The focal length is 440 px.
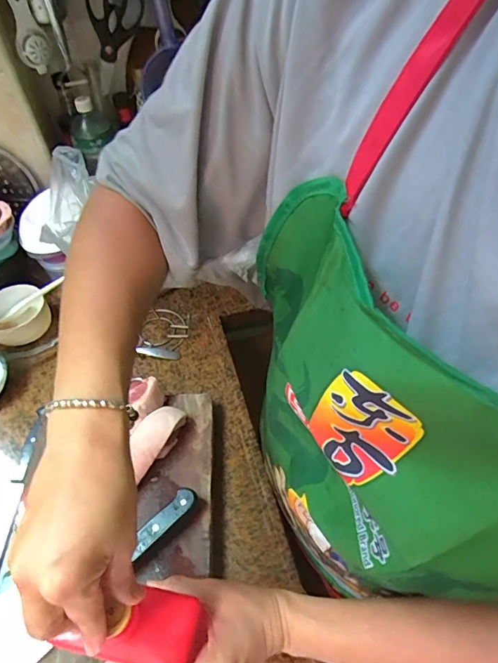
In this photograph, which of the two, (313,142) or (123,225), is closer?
(313,142)

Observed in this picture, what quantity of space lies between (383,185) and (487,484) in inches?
5.85

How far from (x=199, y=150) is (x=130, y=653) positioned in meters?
0.358

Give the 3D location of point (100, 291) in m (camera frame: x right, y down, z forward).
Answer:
(-0.106, -0.028, 0.311)

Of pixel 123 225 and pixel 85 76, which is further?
pixel 85 76

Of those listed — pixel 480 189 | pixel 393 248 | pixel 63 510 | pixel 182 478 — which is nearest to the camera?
pixel 480 189

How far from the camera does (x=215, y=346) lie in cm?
71.2

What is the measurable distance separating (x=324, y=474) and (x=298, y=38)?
0.284 meters

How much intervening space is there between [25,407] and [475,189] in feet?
2.132

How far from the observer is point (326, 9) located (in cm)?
21.1

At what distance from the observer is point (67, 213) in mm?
627

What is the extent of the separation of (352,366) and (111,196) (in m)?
0.240

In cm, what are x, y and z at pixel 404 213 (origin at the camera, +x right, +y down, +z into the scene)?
(7.0, -5.3, 20.3)

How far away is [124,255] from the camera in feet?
1.079

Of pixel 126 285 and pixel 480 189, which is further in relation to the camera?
pixel 126 285

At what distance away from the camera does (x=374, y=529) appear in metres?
0.277

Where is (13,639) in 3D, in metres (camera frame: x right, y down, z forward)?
(-0.241, 0.316, 0.423)

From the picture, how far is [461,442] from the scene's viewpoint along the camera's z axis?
8.02 inches

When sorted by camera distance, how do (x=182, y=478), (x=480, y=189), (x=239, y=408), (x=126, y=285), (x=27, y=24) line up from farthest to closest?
(x=27, y=24) > (x=239, y=408) > (x=182, y=478) > (x=126, y=285) > (x=480, y=189)

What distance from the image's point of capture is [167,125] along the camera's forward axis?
0.995 ft

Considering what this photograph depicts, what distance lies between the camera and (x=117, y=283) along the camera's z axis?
31.5 cm

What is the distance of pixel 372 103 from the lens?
211 mm

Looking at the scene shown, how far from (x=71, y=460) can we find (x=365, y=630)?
0.261 meters
